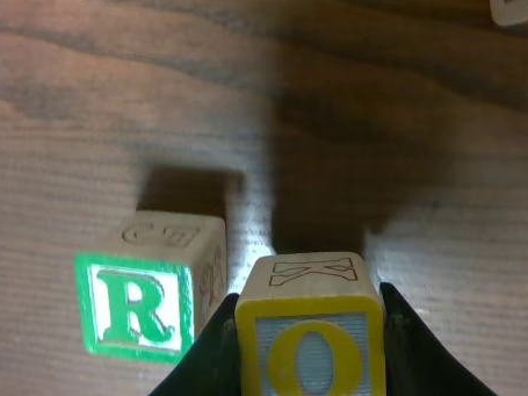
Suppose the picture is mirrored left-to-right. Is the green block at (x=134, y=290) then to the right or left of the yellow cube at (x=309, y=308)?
Right
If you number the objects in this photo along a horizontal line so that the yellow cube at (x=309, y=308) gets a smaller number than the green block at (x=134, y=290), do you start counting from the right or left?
Right
